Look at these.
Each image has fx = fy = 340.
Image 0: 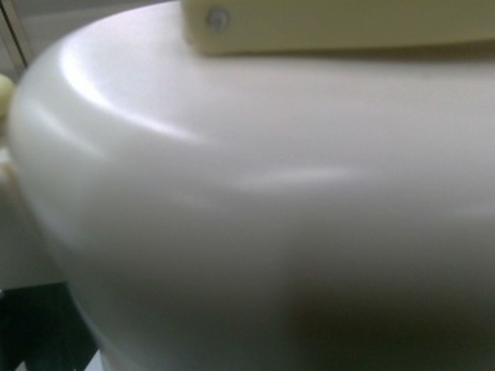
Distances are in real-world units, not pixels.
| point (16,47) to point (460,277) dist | 137.5 cm. |
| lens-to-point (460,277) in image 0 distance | 4.4 cm. |
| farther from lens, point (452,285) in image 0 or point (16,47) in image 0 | Point (16,47) in image 0. |
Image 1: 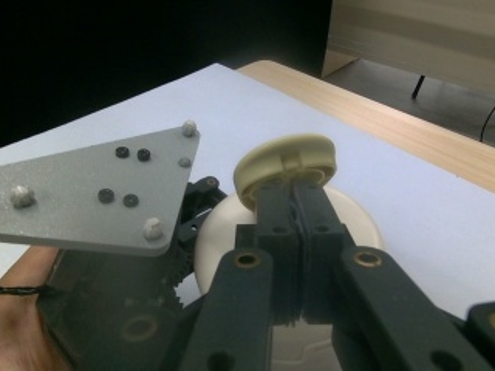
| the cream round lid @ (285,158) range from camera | 10.1 cm. |
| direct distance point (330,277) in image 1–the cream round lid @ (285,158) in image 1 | 3.9 cm. |
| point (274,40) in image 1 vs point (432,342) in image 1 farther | Point (274,40) in image 1. |
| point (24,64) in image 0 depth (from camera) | 112.6 cm. |
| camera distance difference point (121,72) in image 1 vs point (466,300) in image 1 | 55.6 cm. |
